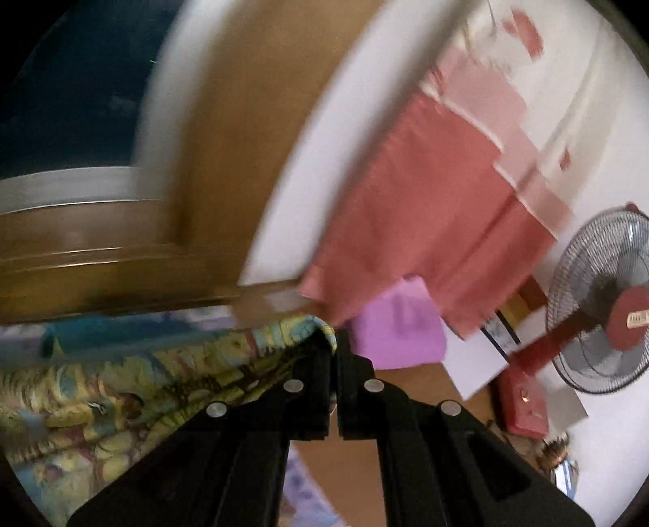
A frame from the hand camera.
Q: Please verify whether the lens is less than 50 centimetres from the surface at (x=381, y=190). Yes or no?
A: yes
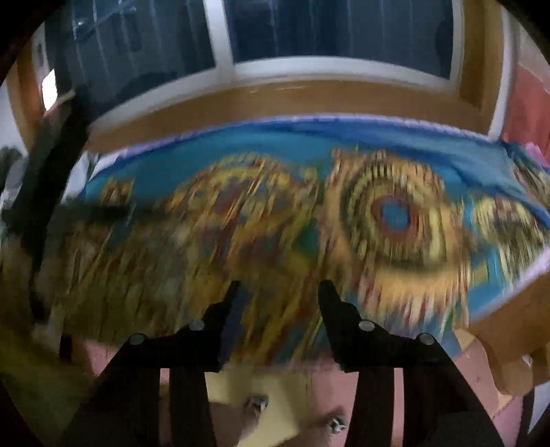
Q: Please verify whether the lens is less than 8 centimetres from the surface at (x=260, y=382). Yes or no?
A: no
